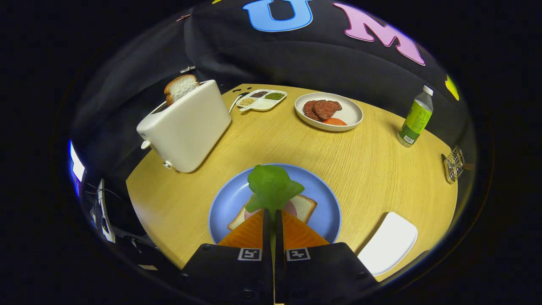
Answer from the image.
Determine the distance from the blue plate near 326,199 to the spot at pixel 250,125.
30.0 cm.
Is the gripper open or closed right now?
Closed on a green leaf.
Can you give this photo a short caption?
A robot gripper holds a green leaf over a plate of bread on a wooden table.
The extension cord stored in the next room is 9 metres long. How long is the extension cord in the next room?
The extension cord is 9 metres long.
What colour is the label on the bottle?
The label on the bottle is green.
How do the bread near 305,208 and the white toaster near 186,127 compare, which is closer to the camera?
The bread.
